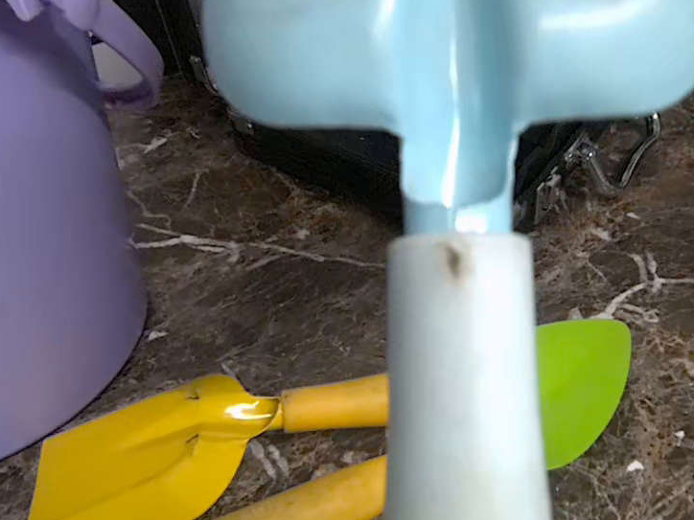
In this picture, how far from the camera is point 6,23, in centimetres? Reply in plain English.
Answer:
The range from the camera to point 6,23 is 22.2cm.
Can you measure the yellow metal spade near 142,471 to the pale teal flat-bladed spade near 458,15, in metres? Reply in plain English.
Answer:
Taking depth into account, the yellow metal spade near 142,471 and the pale teal flat-bladed spade near 458,15 are 0.227m apart.
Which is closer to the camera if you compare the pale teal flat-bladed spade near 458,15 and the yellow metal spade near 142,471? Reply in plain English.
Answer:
When the pale teal flat-bladed spade near 458,15 and the yellow metal spade near 142,471 are compared by distance to the camera, the closer is the pale teal flat-bladed spade.
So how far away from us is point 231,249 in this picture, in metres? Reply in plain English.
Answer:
The z-distance from the camera to point 231,249 is 0.397m.
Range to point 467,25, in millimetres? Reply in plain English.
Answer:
The range from the camera to point 467,25 is 83mm.
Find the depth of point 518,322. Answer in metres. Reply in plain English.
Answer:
Point 518,322 appears at a camera distance of 0.075m.
